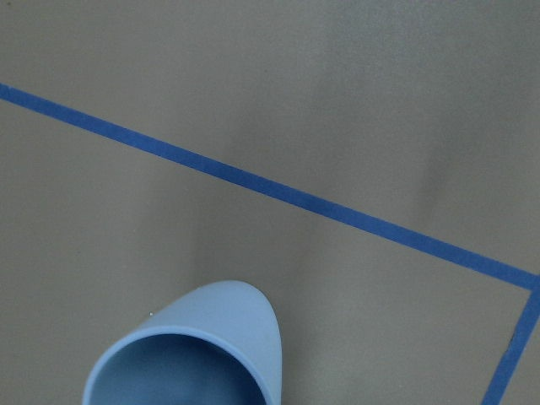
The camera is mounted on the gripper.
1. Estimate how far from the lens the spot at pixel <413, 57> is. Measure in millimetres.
Approximately 232 millimetres.
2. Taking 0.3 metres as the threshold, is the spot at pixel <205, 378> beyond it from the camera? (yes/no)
No
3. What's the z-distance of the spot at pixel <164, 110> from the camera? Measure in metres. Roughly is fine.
The depth is 0.25 metres.
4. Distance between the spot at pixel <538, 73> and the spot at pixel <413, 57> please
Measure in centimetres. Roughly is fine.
It's about 7 centimetres.
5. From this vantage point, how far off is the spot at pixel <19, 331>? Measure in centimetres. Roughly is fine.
About 28 centimetres from the camera.
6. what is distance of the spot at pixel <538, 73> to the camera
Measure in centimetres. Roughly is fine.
22 centimetres, roughly.
